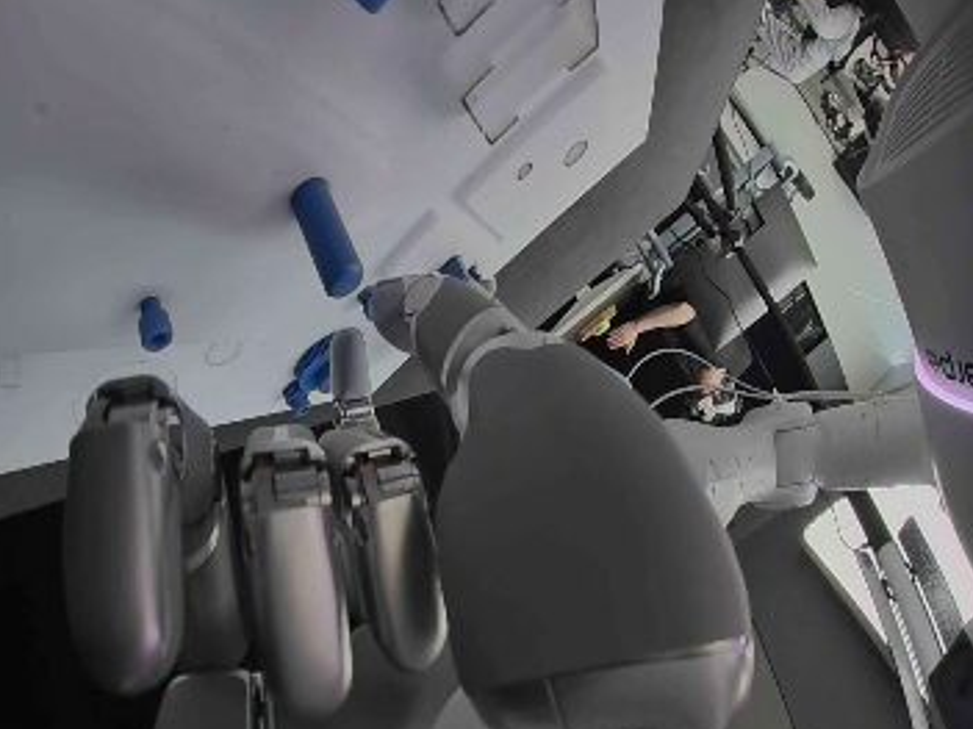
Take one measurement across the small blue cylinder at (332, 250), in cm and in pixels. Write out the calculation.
Physical span ≈ 4.1 cm
Edges: (305, 184), (349, 292)
Apparent span = √((349 − 305)² + (292 − 184)²) = 117 px
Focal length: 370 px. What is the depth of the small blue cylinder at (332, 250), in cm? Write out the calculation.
Distance = focal length × physical span ÷ apparent span = 370 × 4.1 ÷ 117 = 13.0 cm
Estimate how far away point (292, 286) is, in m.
0.189
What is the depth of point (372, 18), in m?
0.101
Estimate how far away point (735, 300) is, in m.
1.318
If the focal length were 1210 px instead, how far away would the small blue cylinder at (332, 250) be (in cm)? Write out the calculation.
Distance = focal length × physical span ÷ apparent span = 1210 × 4.1 ÷ 117 = 42.4 cm
